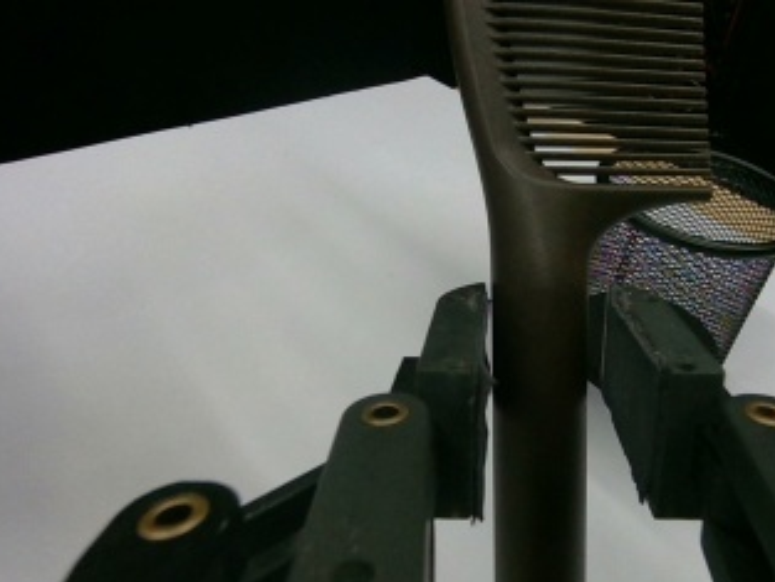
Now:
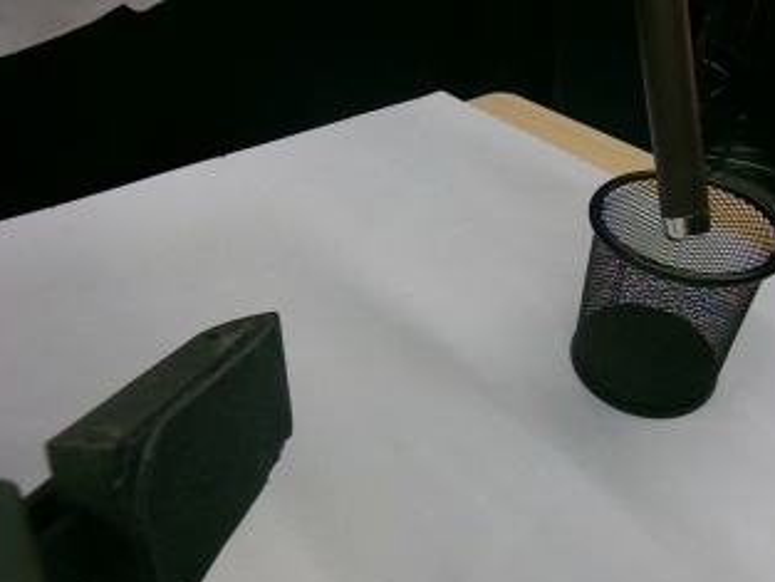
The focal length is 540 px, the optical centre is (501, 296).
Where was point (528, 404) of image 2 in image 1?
hidden
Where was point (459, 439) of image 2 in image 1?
hidden
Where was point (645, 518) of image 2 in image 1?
[650, 513]
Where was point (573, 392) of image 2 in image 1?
hidden
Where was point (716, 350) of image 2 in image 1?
[723, 337]
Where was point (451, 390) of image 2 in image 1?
hidden
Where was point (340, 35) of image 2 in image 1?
[320, 23]
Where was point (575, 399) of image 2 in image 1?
hidden
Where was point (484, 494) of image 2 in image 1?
hidden
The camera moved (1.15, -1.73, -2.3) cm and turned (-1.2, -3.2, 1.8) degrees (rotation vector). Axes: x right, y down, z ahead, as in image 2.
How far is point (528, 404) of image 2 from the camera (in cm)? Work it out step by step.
Same point in image 1: hidden, so can't triangulate
Depth by eye ≈ 28.5 cm
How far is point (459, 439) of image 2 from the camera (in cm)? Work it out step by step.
Same point in image 1: hidden, so can't triangulate
Depth by eye ≈ 26.7 cm
